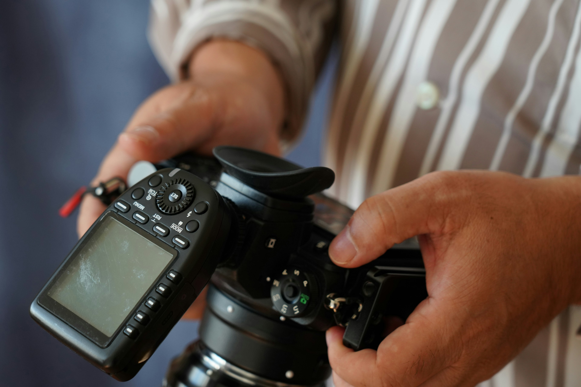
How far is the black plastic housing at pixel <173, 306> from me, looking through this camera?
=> 23.4 cm.
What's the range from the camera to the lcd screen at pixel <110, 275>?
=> 24.6 cm.
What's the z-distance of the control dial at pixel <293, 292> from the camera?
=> 25.7 cm.
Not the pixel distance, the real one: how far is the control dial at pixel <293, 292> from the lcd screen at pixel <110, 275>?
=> 7.5 cm.
